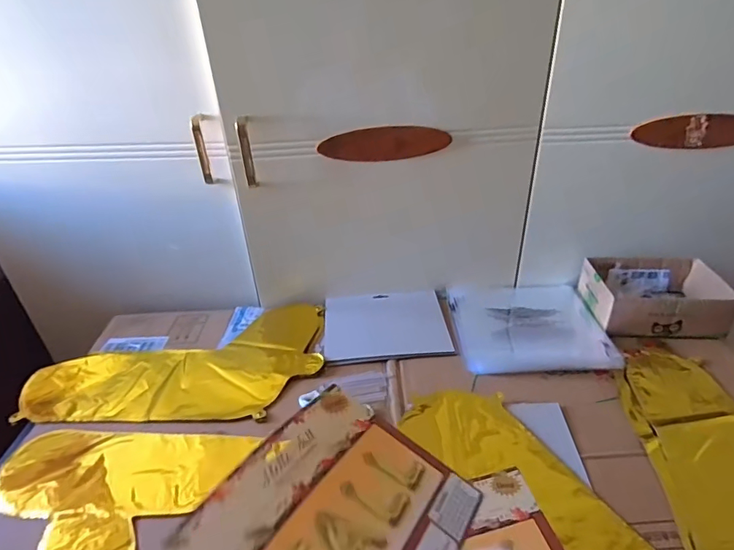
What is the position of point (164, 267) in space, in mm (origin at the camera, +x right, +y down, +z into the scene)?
(-460, -17, 1034)

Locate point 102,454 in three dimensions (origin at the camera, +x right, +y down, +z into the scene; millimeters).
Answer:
(-327, 222, 562)

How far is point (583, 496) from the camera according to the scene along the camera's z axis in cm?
49.1

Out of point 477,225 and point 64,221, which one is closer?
point 477,225

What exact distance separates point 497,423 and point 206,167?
547 mm

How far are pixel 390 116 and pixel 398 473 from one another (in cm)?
56.8

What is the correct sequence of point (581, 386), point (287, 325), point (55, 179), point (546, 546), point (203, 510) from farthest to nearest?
point (55, 179), point (287, 325), point (581, 386), point (546, 546), point (203, 510)

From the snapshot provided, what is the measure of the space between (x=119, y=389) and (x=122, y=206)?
466mm

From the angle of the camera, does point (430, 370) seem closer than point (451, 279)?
Yes

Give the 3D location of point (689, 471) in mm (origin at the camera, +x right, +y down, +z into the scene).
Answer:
(365, 222, 514)

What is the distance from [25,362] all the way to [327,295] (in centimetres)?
73.0

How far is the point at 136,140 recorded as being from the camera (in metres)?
0.936

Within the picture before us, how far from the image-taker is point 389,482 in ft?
1.197

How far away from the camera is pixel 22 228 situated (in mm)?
868

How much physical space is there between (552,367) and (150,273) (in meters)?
0.853

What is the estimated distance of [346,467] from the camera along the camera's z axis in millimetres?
363

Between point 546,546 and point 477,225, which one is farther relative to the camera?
point 477,225

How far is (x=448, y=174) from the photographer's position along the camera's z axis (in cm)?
76.4

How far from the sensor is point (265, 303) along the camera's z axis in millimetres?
804

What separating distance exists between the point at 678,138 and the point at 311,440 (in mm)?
684

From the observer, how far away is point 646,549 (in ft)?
1.456

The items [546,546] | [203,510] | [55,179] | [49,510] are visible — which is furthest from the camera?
[55,179]

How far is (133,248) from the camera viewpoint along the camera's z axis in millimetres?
997
